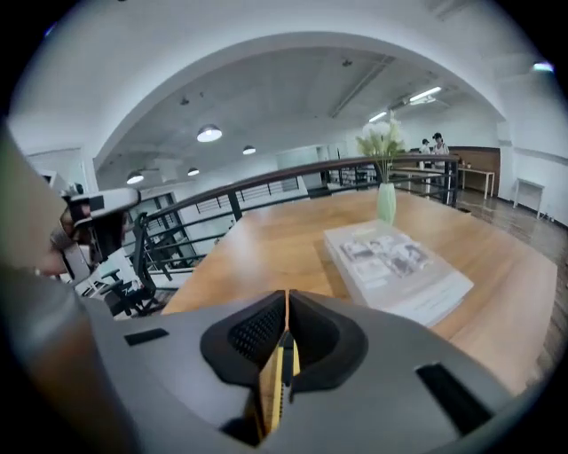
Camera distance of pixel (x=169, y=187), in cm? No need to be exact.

478 cm

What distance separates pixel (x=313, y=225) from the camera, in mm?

511 mm

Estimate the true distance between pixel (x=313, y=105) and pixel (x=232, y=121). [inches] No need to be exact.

123 in

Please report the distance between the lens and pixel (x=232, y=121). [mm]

3973 mm

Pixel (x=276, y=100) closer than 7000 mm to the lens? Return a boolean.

true

